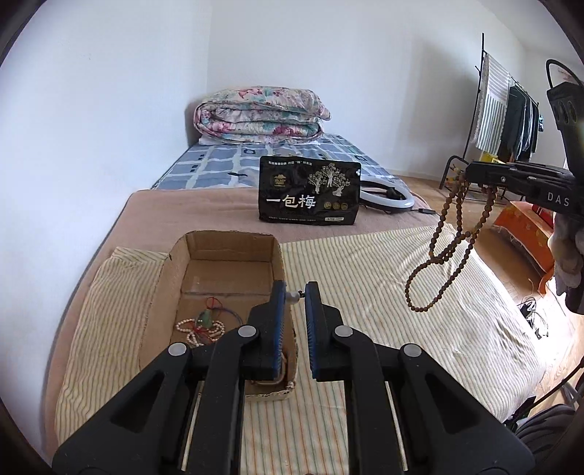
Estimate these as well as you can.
Is the spot at pixel (341, 92) or is the spot at pixel (276, 37) the farther one from the camera?
A: the spot at pixel (341, 92)
B: the spot at pixel (276, 37)
Answer:
A
In this picture, how far from the camera is the spot at pixel (461, 243)?
A: 50.7 cm
B: 23.5 cm
Answer:
A
Need depth of the spot at pixel (285, 167) from the camera.
A: 31.0 cm
B: 48.5 cm
Answer:
B
Say the depth of the spot at pixel (230, 353).
A: 6.1 cm
B: 3.6 cm
C: 2.2 cm
D: 1.3 cm
Answer:
A
Depth ordering question: the spot at pixel (283, 201) in front of the spot at pixel (378, 46) relative to the camera?
A: No
B: Yes
Answer:
B
Say how far the spot at pixel (341, 92) is from the spot at pixel (283, 201).
A: 143.0 cm
B: 90.5 cm
Answer:
A
